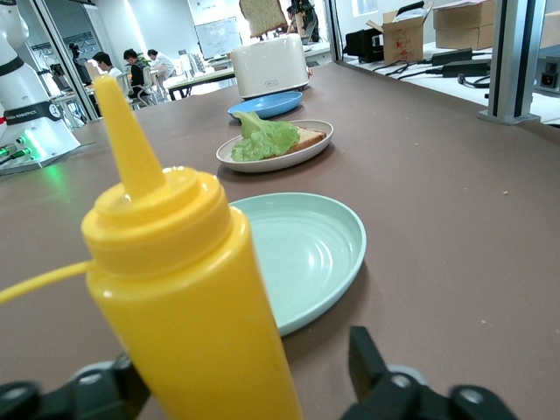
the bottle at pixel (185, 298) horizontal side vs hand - left
